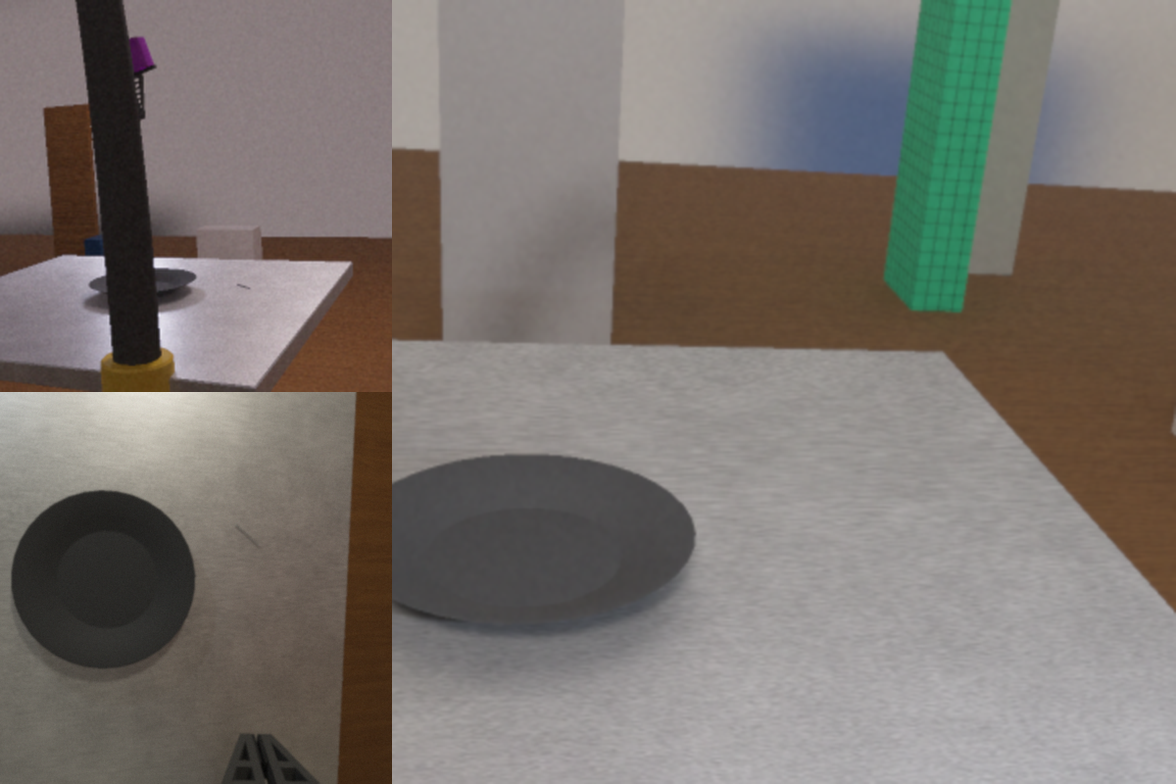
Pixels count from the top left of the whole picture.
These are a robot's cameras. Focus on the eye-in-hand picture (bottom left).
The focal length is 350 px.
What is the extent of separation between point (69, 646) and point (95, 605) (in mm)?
54

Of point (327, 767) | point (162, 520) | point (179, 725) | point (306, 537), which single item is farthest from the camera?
point (327, 767)

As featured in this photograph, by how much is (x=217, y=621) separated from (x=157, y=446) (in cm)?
23.0

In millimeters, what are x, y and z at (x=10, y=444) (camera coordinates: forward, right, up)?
(376, -201, 155)

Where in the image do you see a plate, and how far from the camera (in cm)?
[103,579], 40.8 cm

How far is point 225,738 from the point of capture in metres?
0.471

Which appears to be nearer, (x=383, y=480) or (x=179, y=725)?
(x=179, y=725)

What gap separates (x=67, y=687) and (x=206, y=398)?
39.0 centimetres

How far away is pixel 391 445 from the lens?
131.2 centimetres

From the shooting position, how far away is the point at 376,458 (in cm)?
129.8

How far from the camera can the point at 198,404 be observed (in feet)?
1.402

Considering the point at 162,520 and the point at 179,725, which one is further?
the point at 179,725

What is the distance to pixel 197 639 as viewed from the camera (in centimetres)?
44.9

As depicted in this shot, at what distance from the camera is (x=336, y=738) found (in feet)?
1.705

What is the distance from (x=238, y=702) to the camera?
0.472 metres

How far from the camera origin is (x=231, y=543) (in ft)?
1.484

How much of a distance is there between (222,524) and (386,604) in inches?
45.92

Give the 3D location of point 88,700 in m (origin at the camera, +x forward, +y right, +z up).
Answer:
(0.418, -0.130, -0.136)
